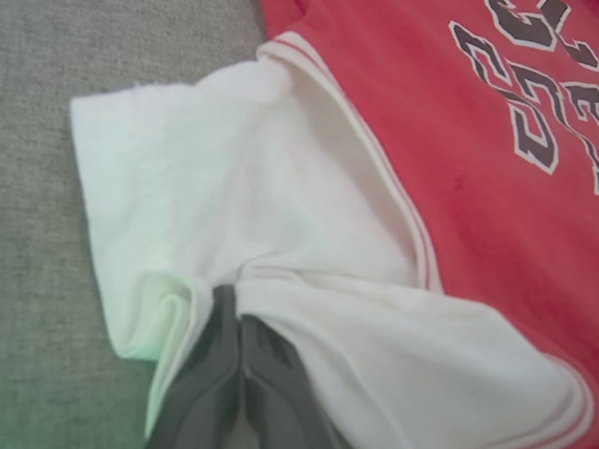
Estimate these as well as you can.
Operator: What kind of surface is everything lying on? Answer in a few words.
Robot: A grey woven fabric surface
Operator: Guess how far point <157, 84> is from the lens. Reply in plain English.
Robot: About 10.6 cm.
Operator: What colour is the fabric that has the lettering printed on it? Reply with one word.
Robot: Red
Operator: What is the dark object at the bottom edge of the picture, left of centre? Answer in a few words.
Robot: The gripper's dark fingers
